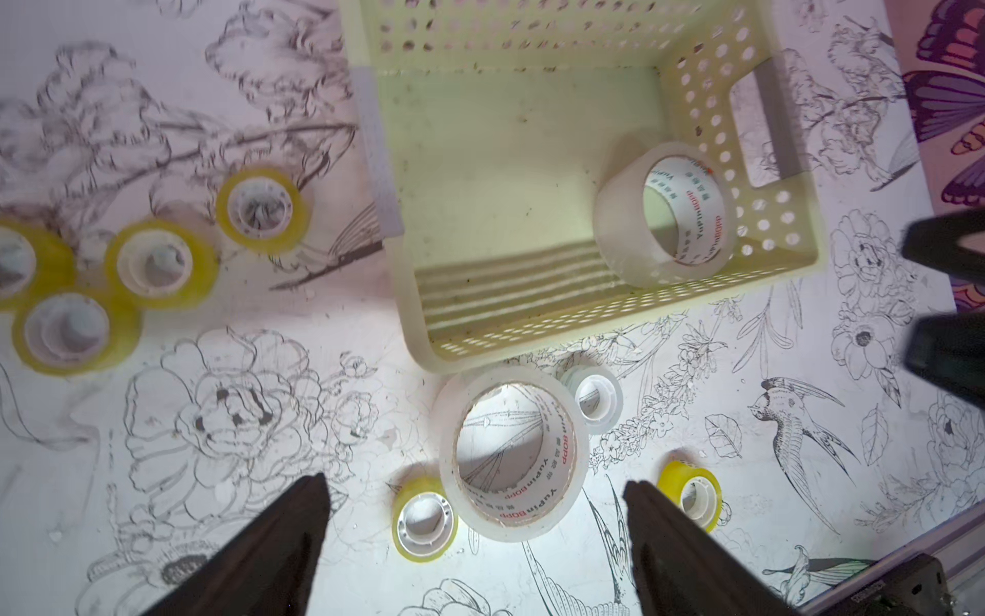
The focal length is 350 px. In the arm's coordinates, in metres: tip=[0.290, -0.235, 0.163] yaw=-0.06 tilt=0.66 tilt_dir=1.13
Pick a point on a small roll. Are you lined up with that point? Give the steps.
Small roll: pixel (616, 405)
Going straight down, the gripper lands at: (416, 412)
Offset right in the image ≈ 0.145 m
Offset up in the image ≈ 0.000 m
Image right, in the arm's axes = (cos(yaw), sin(yaw)) = (cos(-0.06), sin(-0.06)) = (0.998, -0.060)
Image up, in the arm's axes = (-sin(yaw), cos(yaw)) = (0.060, 0.998)
Move = offset right · image right + offset up · image up = 0.145 · (0.998, -0.060) + 0.000 · (0.060, 0.998) = (0.145, -0.009) m
Goal = tip + move = (0.290, -0.235) + (0.145, -0.009) = (0.435, -0.244) m
Length of the move = √(0.145² + (-0.009)²) = 0.145 m
Lined up (within 0.02 m)? 0.145 ≥ 0.02, so no
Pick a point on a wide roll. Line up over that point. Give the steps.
Wide roll: pixel (613, 230)
Going straight down, the gripper lands at: (416, 412)
Offset right in the image ≈ 0.144 m
Offset up in the image ≈ 0.124 m
Image right, in the arm's axes = (cos(yaw), sin(yaw)) = (cos(-0.06), sin(-0.06)) = (0.998, -0.060)
Image up, in the arm's axes = (-sin(yaw), cos(yaw)) = (0.060, 0.998)
Move = offset right · image right + offset up · image up = 0.144 · (0.998, -0.060) + 0.124 · (0.060, 0.998) = (0.151, 0.115) m
Goal = tip + move = (0.290, -0.235) + (0.151, 0.115) = (0.441, -0.120) m
Length of the move = √(0.151² + 0.115²) = 0.190 m
Lined up before moving (within 0.02 m)? 0.190 ≥ 0.02, so no
